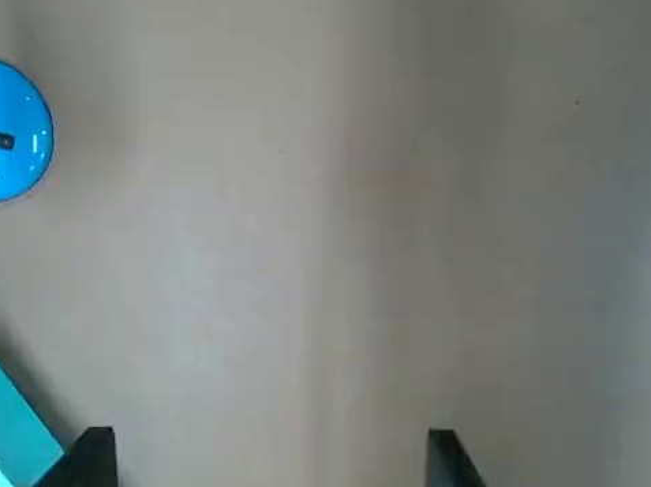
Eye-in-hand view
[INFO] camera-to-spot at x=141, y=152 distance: 53.3 centimetres.
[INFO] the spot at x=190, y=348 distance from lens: 56.9 centimetres.
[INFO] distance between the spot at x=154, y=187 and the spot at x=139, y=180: 1.7 centimetres.
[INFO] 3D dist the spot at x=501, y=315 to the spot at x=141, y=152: 41.7 centimetres.
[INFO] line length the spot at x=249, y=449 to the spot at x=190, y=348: 13.7 centimetres.
